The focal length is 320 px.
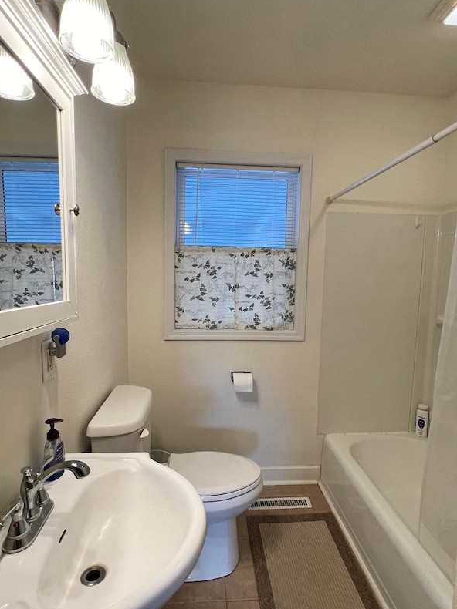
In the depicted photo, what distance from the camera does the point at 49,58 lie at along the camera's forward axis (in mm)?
754

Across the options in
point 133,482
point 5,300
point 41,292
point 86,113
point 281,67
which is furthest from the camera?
point 281,67

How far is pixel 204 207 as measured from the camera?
1982mm

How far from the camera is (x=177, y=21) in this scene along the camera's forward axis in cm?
141

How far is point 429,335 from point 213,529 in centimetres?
168

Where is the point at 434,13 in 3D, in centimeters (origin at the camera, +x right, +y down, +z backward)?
(84, -119, -131)

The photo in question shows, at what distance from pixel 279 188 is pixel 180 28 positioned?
922mm

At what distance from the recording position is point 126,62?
1.04 meters

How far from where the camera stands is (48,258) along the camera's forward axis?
832 millimetres

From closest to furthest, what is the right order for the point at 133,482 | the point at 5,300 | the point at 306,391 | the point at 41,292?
1. the point at 5,300
2. the point at 41,292
3. the point at 133,482
4. the point at 306,391

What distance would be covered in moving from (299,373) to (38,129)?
69.7 inches

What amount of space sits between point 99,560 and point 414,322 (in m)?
2.00

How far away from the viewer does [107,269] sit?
1.52m

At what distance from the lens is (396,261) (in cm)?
197

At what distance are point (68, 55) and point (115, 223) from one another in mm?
788

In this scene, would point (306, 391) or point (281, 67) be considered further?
point (306, 391)

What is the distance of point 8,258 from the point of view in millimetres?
670

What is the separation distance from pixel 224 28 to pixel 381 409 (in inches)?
88.7

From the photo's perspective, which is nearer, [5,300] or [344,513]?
[5,300]

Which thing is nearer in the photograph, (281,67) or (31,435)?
(31,435)

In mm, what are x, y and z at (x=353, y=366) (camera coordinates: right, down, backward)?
(800, 398, -2029)

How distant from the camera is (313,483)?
208 centimetres

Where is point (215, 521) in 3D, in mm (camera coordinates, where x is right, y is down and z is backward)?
(-55, 952, -1395)
